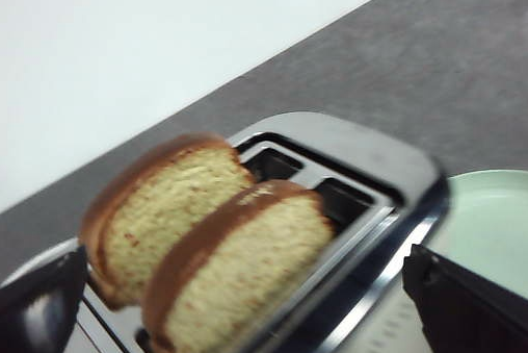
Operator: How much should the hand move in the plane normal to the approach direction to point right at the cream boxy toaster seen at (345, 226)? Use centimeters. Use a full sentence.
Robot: It's 5.3 cm to the right and 5.3 cm down in the gripper's frame.
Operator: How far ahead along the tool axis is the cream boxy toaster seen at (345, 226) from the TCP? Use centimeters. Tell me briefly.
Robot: 12.9 cm from the fingertips.
